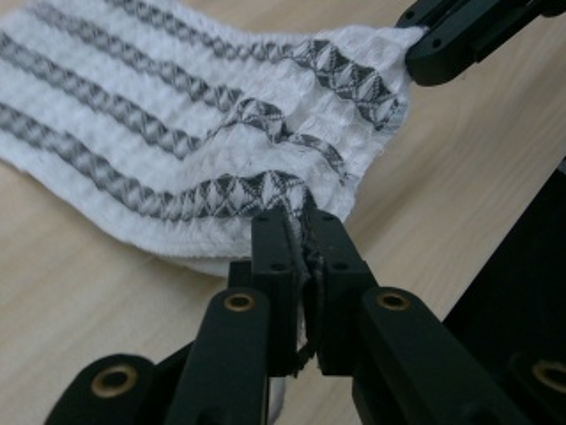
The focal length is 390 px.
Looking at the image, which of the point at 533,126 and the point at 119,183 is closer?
the point at 119,183

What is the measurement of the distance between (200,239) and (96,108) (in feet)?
0.39

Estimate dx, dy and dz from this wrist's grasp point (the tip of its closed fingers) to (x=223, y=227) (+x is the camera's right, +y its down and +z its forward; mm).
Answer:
(-23, -2, 15)

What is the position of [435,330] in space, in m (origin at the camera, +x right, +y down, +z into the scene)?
(0.025, 0.019, 0.064)

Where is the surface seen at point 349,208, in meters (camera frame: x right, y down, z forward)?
(0.022, -0.002, 0.131)

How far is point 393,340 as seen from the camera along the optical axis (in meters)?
0.06

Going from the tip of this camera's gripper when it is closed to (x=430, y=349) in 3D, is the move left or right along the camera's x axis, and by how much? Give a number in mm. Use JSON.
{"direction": "right", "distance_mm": 19}

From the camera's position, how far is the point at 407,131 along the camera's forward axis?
209 millimetres

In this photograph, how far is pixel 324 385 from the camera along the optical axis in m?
0.15

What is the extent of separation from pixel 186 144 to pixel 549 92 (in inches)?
8.14

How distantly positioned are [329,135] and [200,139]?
0.09 meters

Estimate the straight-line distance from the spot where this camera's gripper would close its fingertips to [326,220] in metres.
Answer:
0.02

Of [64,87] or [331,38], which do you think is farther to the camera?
[64,87]

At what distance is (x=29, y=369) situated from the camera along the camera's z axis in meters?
0.14

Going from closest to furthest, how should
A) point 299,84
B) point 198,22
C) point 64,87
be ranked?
point 299,84, point 64,87, point 198,22

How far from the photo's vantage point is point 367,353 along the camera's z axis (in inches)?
2.92

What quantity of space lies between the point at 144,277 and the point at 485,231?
0.16 meters

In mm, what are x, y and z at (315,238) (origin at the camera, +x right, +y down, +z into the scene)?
(8, 6, 91)

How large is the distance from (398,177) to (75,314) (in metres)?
0.16

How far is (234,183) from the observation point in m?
0.12

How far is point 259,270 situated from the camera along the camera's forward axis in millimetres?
76

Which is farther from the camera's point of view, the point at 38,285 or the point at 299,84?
the point at 38,285

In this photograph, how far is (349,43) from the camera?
0.451 ft

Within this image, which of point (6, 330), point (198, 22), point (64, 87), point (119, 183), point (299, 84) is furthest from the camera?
point (198, 22)

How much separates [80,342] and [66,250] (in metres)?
0.04

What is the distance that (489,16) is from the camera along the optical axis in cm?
12.9

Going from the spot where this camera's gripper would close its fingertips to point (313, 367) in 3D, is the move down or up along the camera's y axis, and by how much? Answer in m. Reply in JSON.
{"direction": "down", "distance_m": 0.053}
